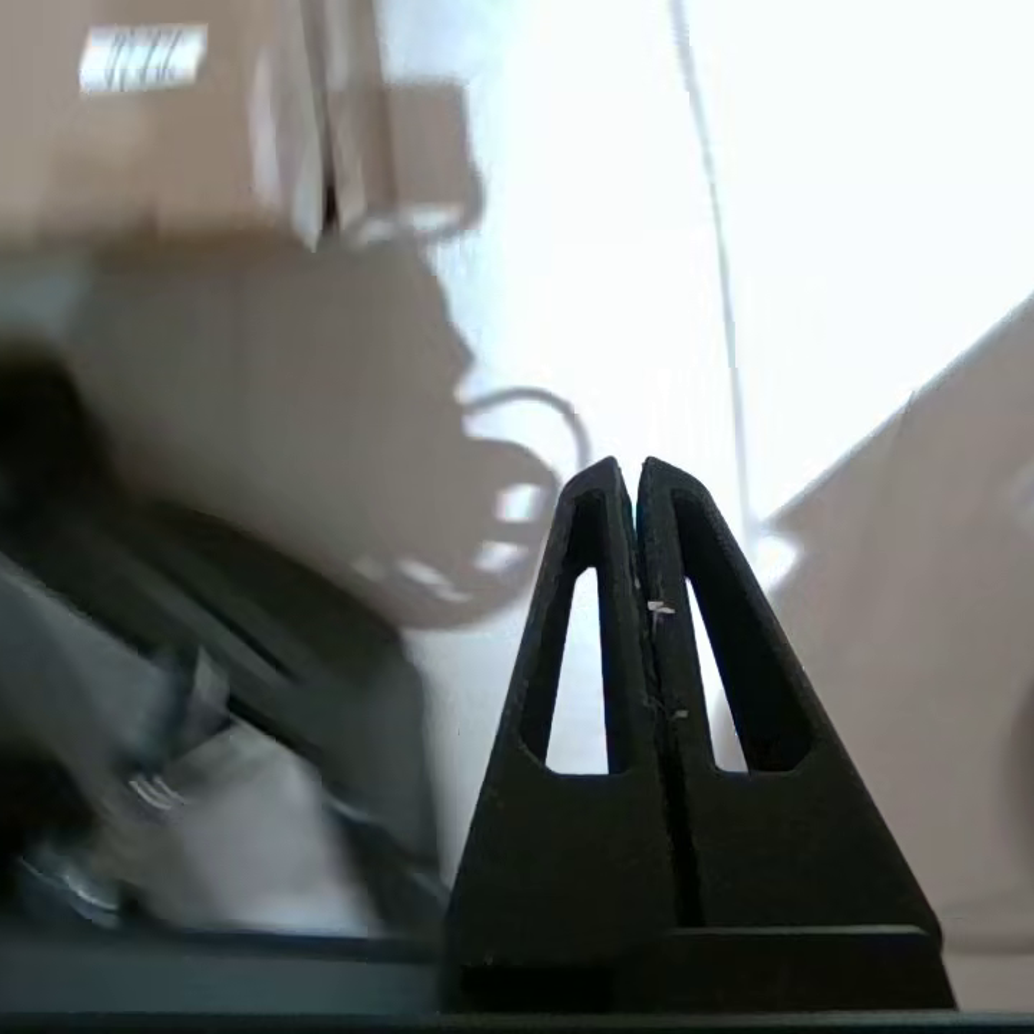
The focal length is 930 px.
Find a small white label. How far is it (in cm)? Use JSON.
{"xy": [140, 59], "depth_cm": 34.3}
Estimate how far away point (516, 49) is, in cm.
47.6
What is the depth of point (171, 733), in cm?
35.7
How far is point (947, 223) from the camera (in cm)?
50.6
